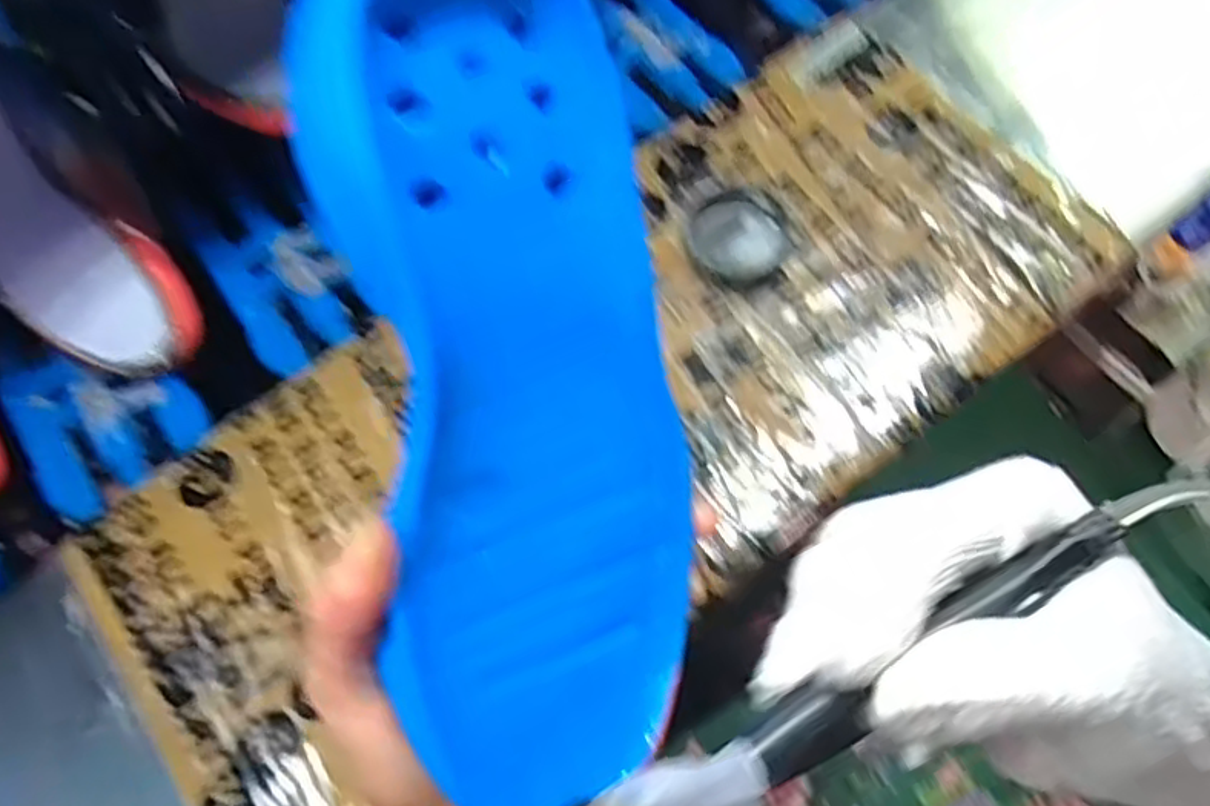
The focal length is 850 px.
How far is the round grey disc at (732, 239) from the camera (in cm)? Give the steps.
Opposite edges: (684, 238), (792, 238)
True size ~ 6.3 cm
Size in pixels = 792 - 684 = 108 px
Distance = focal length * true size / size in pixels = 850 * 6.3 / 108 = 49.6 cm
